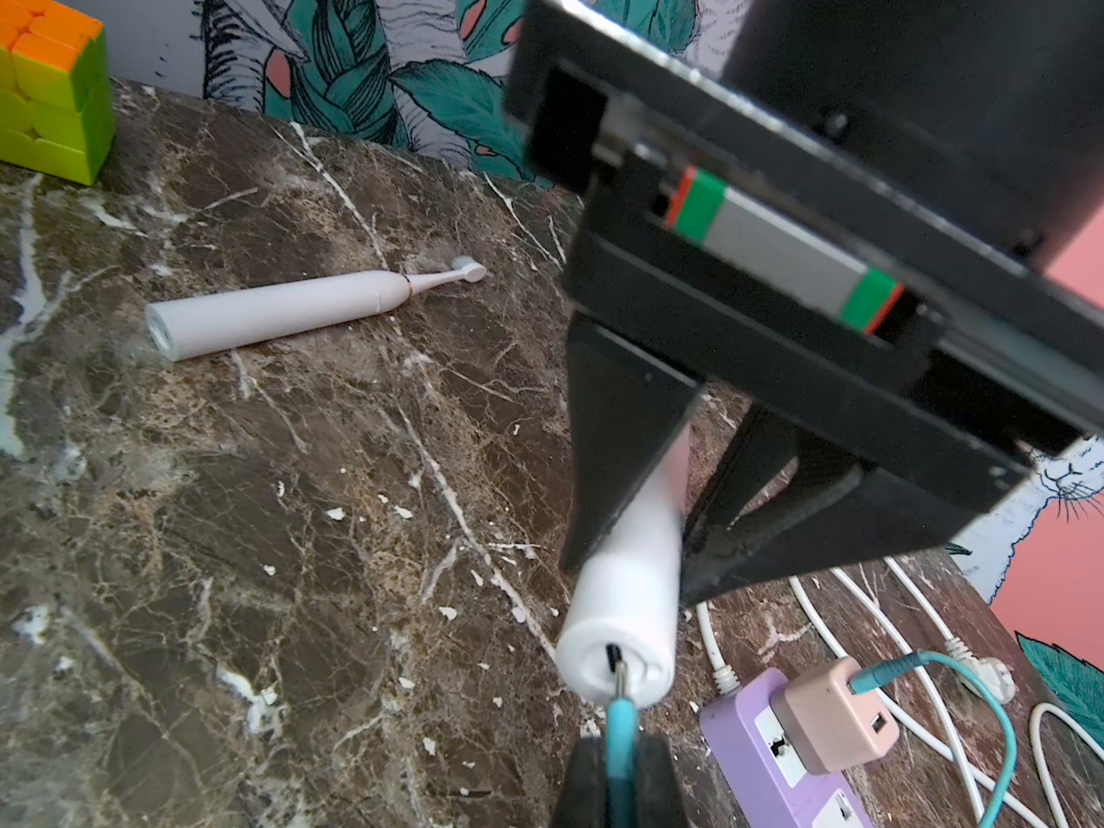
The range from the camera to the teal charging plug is 9.0 centimeters.
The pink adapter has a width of 4.9 centimeters.
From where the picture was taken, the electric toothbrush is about 10.1 centimeters away.
